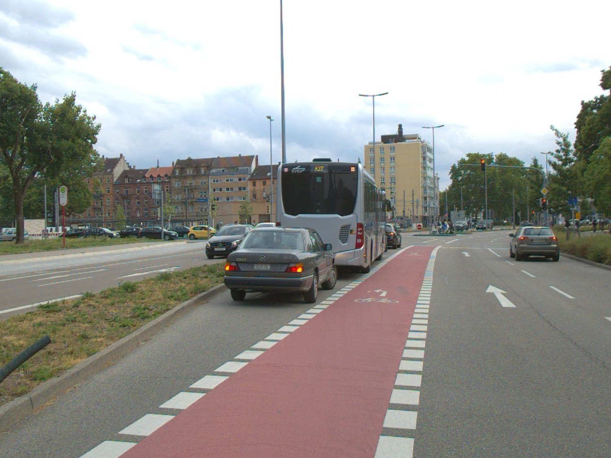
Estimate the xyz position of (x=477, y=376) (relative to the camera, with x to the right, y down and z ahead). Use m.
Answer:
(1.76, 1.44, 6.89)

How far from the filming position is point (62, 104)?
43463 millimetres

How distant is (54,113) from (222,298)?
34.4 meters

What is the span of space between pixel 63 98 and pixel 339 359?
1612 inches

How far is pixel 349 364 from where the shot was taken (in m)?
7.30

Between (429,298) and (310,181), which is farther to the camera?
(310,181)

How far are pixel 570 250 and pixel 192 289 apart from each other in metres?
24.0

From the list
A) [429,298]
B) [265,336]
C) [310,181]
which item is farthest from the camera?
[310,181]

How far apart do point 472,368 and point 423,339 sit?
1802mm

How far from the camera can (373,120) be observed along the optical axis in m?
59.5

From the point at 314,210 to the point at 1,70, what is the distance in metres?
31.2

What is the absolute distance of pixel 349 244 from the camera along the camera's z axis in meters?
18.4

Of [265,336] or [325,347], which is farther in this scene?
[265,336]

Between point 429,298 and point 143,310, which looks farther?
point 429,298

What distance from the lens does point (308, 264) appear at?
12.4m

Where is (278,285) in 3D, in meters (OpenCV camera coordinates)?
(-0.50, 0.98, 12.14)

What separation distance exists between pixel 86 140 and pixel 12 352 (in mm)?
40570

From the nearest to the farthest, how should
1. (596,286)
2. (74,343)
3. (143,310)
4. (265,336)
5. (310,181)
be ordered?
(74,343) → (265,336) → (143,310) → (596,286) → (310,181)

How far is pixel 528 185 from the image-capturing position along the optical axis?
5669 cm

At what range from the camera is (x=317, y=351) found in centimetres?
803

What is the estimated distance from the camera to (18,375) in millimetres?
5858

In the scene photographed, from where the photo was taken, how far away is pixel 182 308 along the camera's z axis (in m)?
11.0

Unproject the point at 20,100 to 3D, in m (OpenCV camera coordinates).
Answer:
(-18.34, -7.91, 42.04)
